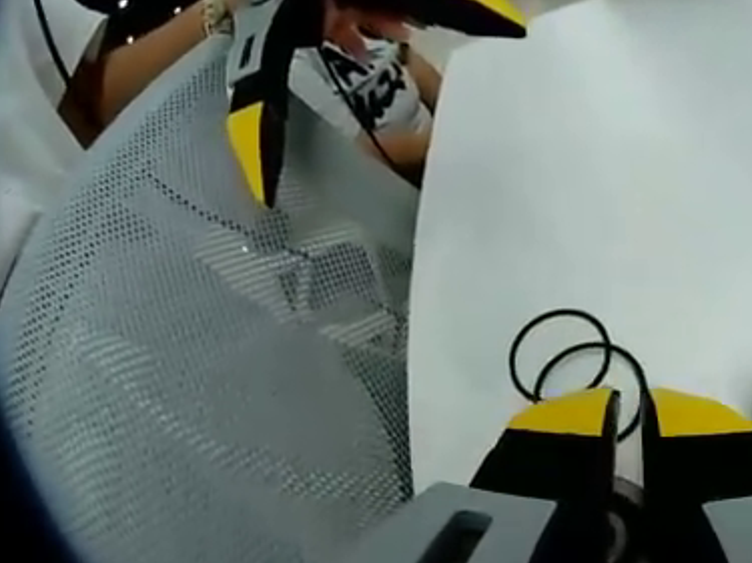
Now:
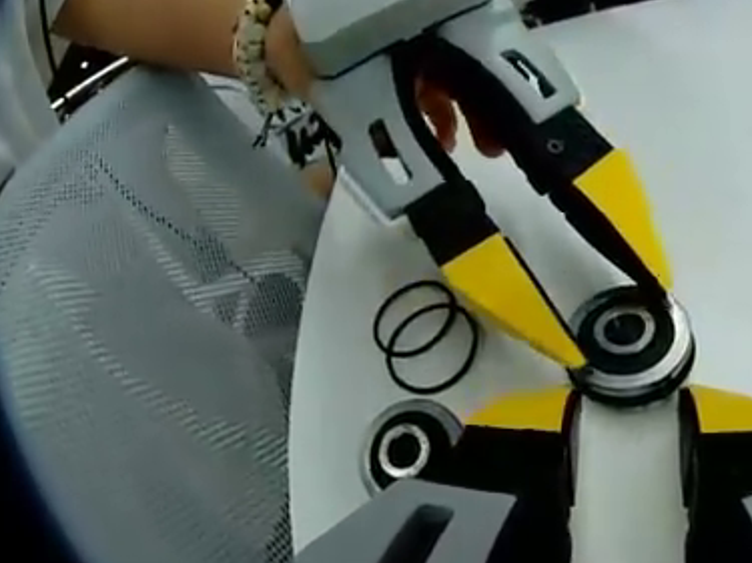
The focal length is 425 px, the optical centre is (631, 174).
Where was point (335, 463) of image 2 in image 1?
hidden
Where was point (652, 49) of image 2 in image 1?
out of view
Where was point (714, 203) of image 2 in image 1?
out of view
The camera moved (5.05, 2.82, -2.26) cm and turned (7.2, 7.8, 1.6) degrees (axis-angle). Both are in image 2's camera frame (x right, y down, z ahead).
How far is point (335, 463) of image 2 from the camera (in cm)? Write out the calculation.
Match in image 1: hidden, so can't triangulate
Estimated depth ≈ 10.4 cm
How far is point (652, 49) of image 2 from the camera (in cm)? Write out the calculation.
Match in image 1: out of view, so can't triangulate
Estimated depth ≈ 39.3 cm
